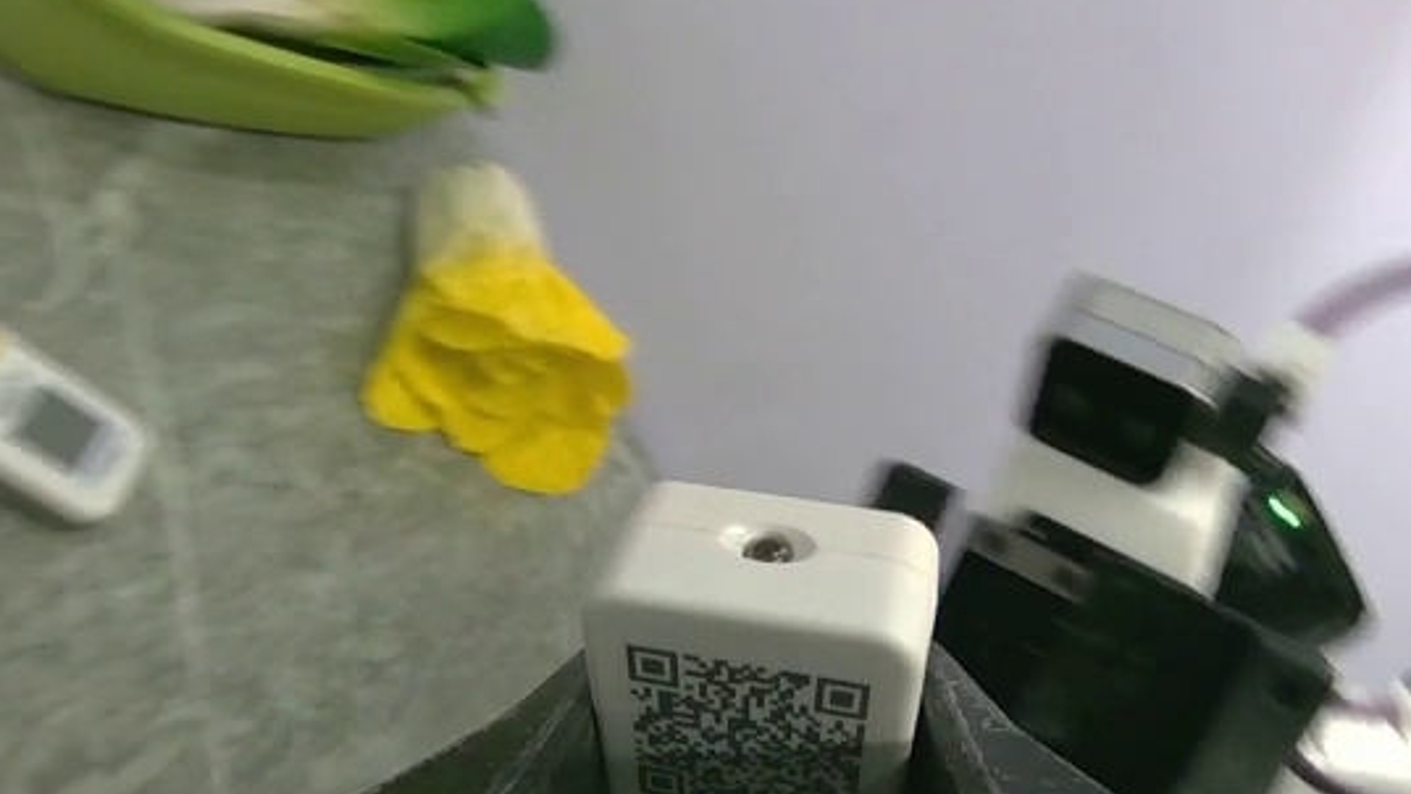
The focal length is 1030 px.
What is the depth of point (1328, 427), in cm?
74.4
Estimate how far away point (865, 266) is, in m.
0.774
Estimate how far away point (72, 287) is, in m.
0.404
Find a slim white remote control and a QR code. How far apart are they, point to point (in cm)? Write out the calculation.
Slim white remote control: at (758, 624), depth ≈ 9.9 cm
QR code: at (742, 742), depth ≈ 11.0 cm
Offset in the image plane ≈ 1.4 cm
Depth offset = 11.0 - 9.9 = 1.1 cm
Total distance = √(offset in the image plane² + depth offset²) = √(1.4² + 1.1²) = 1.8 cm
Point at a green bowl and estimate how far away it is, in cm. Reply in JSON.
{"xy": [64, 24], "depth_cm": 39.6}
